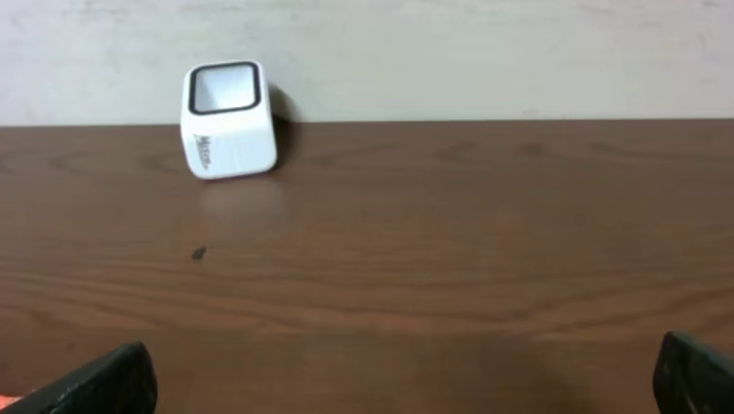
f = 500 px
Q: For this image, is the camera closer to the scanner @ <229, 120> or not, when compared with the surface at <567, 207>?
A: no
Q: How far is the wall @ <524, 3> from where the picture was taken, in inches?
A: 19.9
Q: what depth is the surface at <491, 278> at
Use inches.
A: 13.9
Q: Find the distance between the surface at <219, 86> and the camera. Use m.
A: 0.518
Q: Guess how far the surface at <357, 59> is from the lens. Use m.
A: 0.565
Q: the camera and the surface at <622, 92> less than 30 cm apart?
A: no
